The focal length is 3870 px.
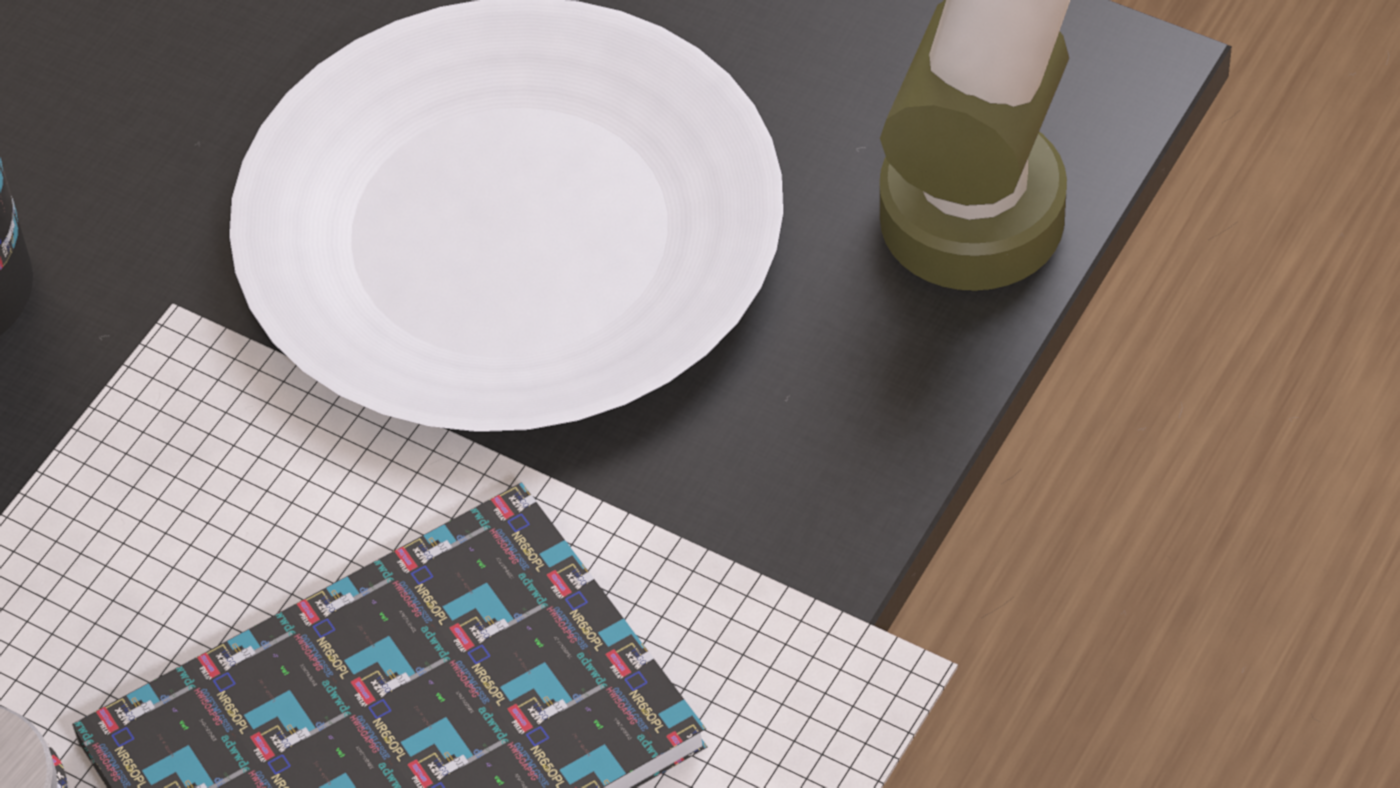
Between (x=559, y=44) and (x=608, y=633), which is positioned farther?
(x=559, y=44)

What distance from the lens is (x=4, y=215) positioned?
181.6cm

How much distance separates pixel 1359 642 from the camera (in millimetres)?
2440

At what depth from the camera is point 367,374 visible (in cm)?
181.2

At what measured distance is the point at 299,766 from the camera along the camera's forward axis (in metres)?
1.685

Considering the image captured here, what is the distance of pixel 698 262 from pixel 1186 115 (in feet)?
0.846

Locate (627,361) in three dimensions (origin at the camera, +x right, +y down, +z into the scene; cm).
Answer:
(-3.4, -1.5, 181.3)

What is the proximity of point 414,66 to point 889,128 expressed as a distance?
10.88 inches

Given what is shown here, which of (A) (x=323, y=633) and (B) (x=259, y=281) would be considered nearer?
(A) (x=323, y=633)

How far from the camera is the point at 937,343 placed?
182.9 centimetres

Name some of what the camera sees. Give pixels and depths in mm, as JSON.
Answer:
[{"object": "book", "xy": [416, 680], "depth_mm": 1708}]

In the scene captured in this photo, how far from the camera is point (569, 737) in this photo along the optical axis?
5.538 ft

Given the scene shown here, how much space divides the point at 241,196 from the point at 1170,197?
3.140 feet

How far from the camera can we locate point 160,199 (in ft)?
6.235

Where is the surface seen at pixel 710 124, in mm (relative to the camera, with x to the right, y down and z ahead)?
(5, -132, 1893)

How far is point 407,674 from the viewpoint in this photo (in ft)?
5.612

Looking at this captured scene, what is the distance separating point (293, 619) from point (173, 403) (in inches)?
5.91

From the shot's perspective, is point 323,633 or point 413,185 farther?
point 413,185
